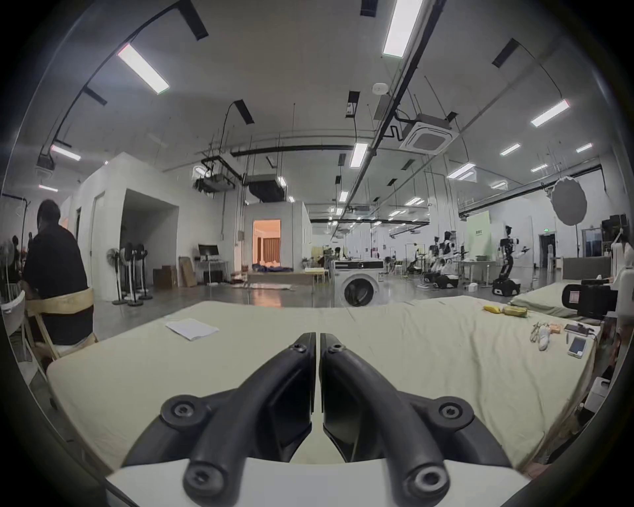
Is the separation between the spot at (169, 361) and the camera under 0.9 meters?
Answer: Yes
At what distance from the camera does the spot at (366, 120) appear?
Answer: Approximately 5.02 meters
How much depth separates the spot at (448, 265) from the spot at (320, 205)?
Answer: Approximately 4.93 meters
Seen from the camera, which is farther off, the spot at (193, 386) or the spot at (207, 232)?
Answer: The spot at (207, 232)
